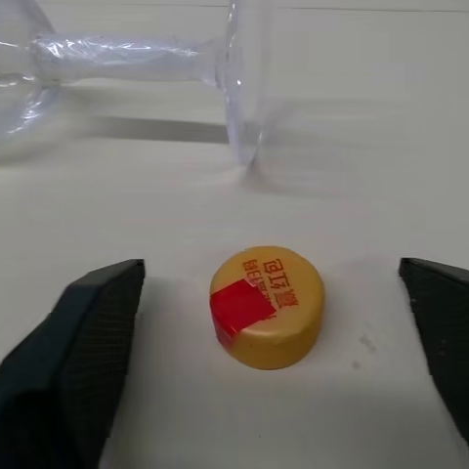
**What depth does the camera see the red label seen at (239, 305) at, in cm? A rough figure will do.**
About 9 centimetres.

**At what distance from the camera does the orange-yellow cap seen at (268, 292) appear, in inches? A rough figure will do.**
About 4 inches.

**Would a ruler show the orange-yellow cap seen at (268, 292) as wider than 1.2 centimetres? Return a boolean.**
True

